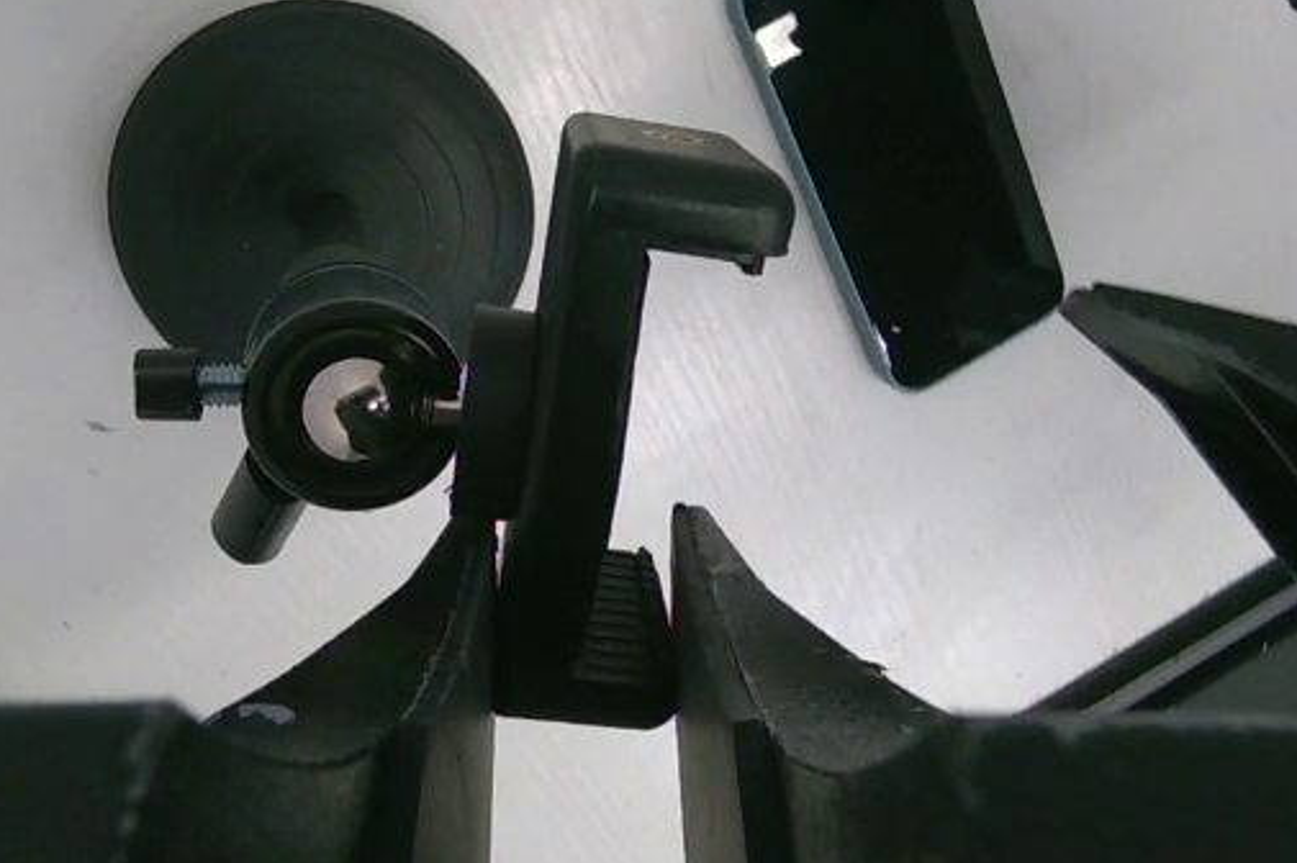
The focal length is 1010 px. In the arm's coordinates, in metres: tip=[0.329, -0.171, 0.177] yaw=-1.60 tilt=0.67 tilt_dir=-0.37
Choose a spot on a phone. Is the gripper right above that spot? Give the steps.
Phone: at (861, 34)
Spot straight below the gripper: (595, 527)
Gap right in the picture ≈ 0.121 m
Gap up in the picture ≈ 0.087 m
Picture right, in the arm's axes = (cos(yaw), sin(yaw)) = (cos(-1.60), sin(-1.60)) = (-0.029, -1.000)
Picture up, in the arm's axes = (-sin(yaw), cos(yaw)) = (1.000, -0.029)
Move = gap right × picture right + gap up × picture up = 0.121 × (-0.029, -1.000) + 0.087 × (1.000, -0.029) = (0.083, -0.124) m
Goal = tip + move = (0.329, -0.171) + (0.083, -0.124) = (0.412, -0.295) m
Length of the move = √(0.083² + (-0.124)²) = 0.149 m
Lined up (within 0.02 m)? 0.149 ≥ 0.02, so no
